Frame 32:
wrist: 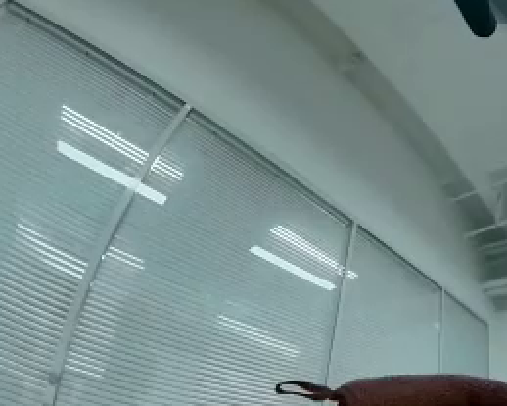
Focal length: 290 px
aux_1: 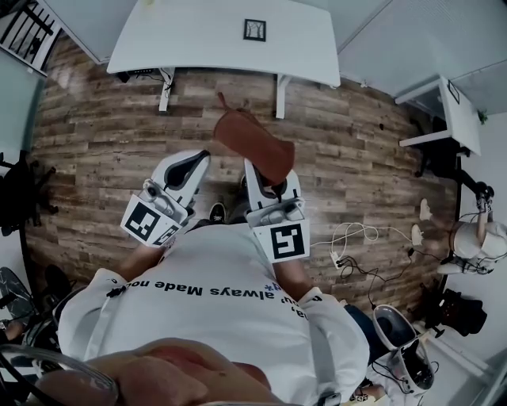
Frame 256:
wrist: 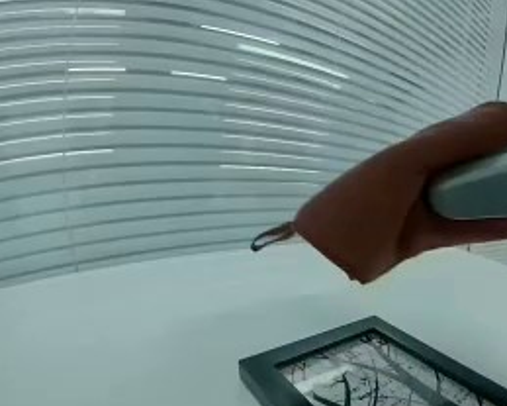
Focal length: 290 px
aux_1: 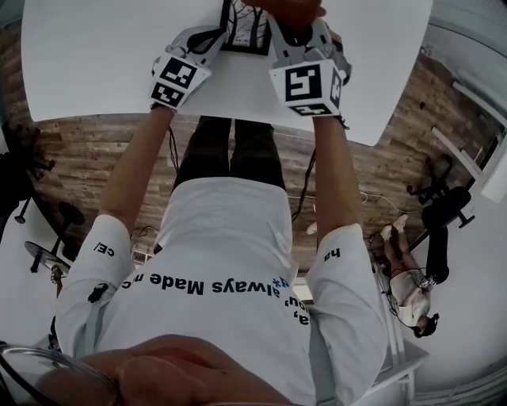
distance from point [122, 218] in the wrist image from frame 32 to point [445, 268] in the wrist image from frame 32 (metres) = 2.32
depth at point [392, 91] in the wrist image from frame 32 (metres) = 2.25
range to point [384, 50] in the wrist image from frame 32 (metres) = 1.89
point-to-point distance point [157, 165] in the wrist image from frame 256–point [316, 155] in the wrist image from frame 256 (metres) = 0.24
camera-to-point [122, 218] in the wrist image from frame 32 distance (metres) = 1.19
